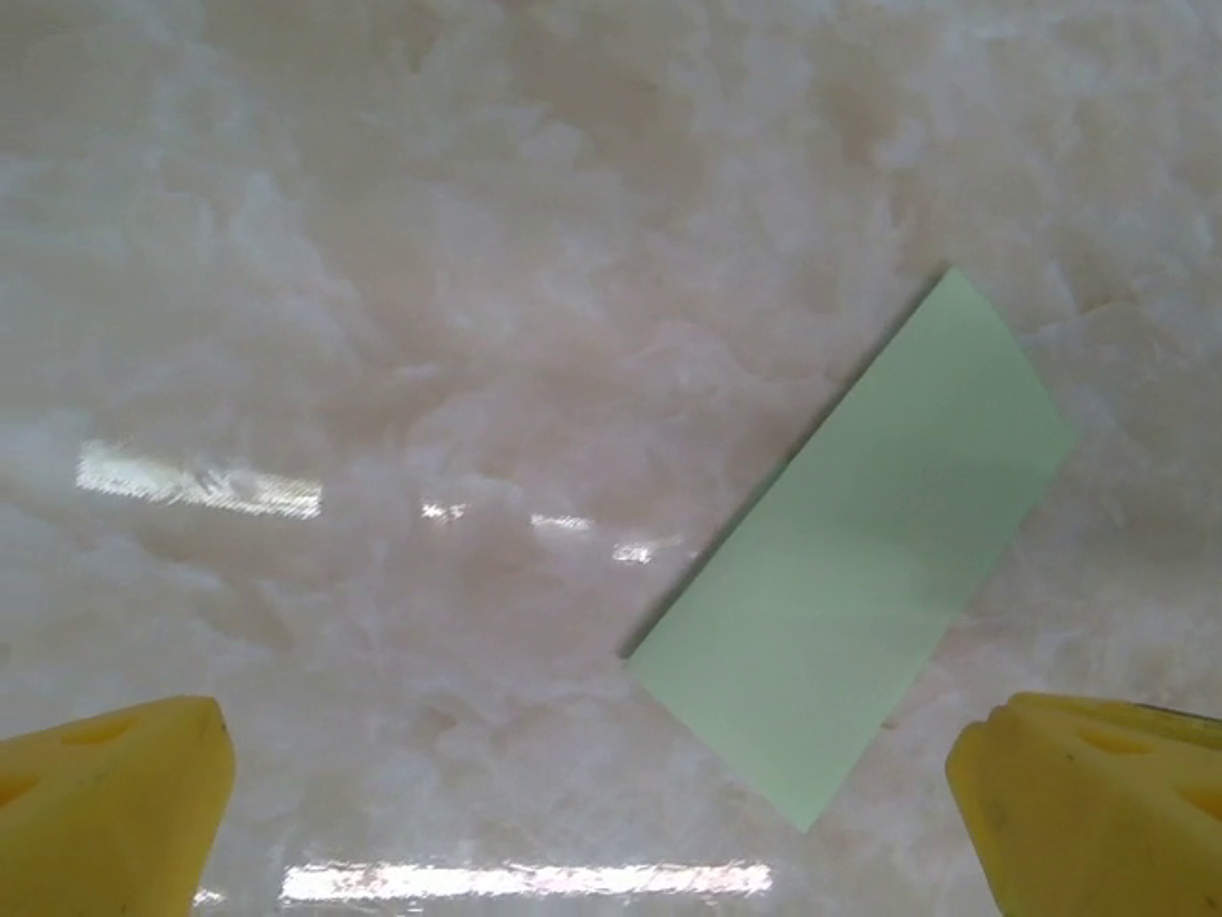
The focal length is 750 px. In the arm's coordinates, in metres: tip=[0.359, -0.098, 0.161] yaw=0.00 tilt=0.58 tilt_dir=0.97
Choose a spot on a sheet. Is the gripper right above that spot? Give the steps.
Sheet: at (860, 574)
Where the gripper would land: (438, 580)
Error right in the picture ≈ 0.152 m
Error up in the picture ≈ -0.003 m
Picture right, in the arm's axes = (cos(yaw), sin(yaw)) = (cos(0.00), sin(0.00)) = (1.000, 0.000)
Picture up, in the arm's axes = (-sin(yaw), cos(yaw)) = (0.000, 1.000)
Move = error right * picture right + error up * picture up = 0.152 * (1.000, 0.000) + (-0.003) * (0.000, 1.000) = (0.152, -0.003) m
New position = tip + move = (0.359, -0.098) + (0.152, -0.003) = (0.511, -0.101) m
Length of the move = sqrt(0.152^2 + (-0.003)^2) = 0.152 m
Lined up (within 0.02 m)? 0.152 >= 0.02, so no
